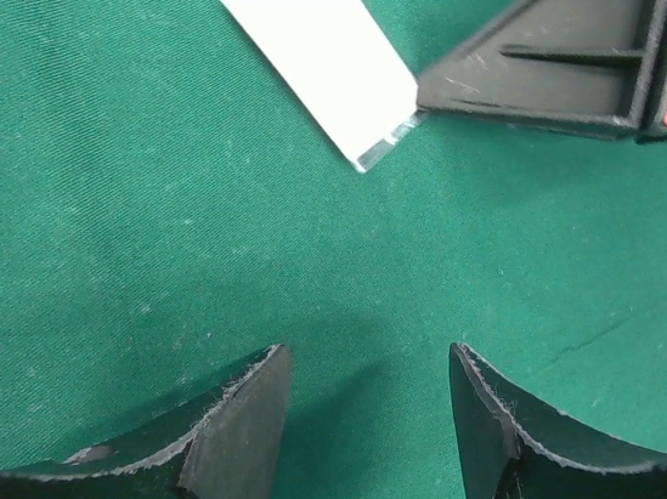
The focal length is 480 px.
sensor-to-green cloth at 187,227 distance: 14.1 centimeters
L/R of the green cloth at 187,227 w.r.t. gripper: Left
